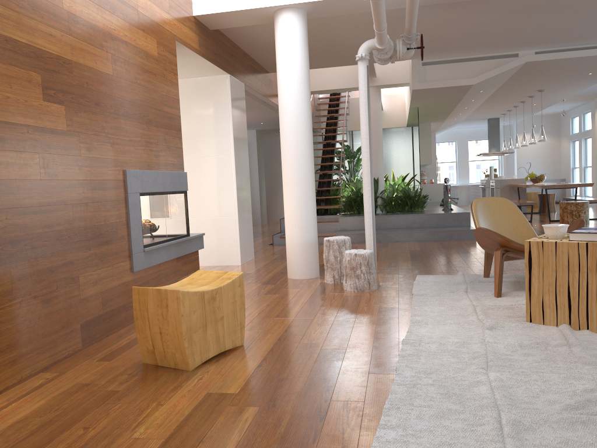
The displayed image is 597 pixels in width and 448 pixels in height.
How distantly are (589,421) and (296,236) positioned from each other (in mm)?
3445

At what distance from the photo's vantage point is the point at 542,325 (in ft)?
10.2

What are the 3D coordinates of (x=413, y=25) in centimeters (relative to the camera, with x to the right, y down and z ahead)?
(109, -188, 491)

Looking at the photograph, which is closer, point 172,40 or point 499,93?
point 172,40

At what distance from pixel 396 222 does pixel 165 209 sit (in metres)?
4.95

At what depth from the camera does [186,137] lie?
627cm

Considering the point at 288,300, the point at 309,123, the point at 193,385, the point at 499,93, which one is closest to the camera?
the point at 193,385

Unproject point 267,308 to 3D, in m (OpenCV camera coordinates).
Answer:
(-0.23, 0.65, 3.94)

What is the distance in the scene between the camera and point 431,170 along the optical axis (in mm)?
14857

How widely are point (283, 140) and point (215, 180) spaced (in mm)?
1475

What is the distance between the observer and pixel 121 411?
2.21 meters

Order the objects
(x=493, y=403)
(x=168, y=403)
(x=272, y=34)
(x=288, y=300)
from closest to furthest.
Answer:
(x=493, y=403), (x=168, y=403), (x=288, y=300), (x=272, y=34)

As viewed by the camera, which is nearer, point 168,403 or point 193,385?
point 168,403

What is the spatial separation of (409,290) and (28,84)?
314 cm

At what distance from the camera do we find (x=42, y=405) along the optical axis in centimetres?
231

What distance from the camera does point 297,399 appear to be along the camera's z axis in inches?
87.9

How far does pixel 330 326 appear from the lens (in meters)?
3.35

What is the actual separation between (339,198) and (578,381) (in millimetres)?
7908

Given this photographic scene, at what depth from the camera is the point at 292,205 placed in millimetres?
5086

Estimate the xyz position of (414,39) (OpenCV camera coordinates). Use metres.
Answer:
(1.22, -1.92, 5.41)

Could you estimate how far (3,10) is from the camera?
101 inches

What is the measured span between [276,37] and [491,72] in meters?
3.90

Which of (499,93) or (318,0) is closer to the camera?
(318,0)
